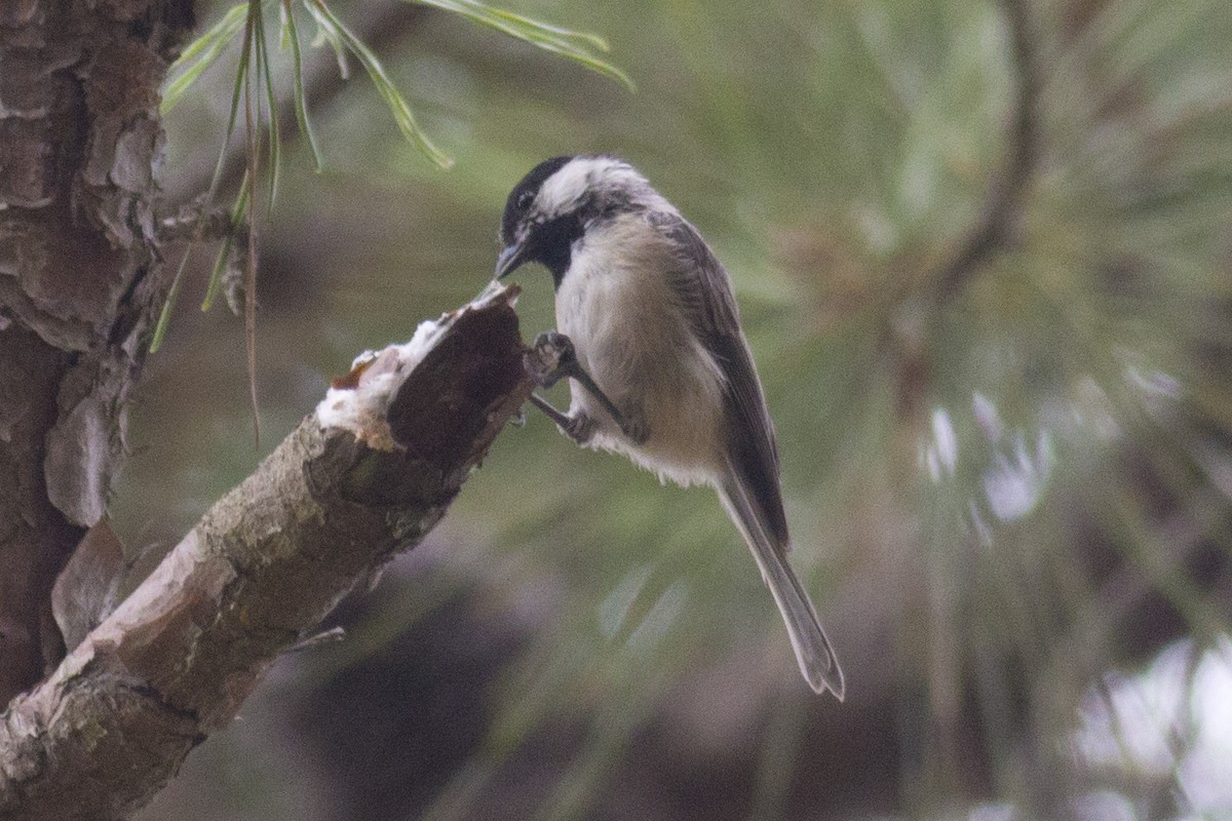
farther from viewpoint pixel x=85, y=699 vs pixel x=996, y=213: Pixel x=996, y=213.
the black-capped chickadee at x=658, y=356 / pixel x=435, y=287 distance: 0.05 metres.
the black-capped chickadee at x=658, y=356 depth from viewpoint: 0.41 metres.
depth at pixel x=932, y=143: 0.38 metres.
lens-to-pixel x=435, y=287 distance: 0.37 metres.
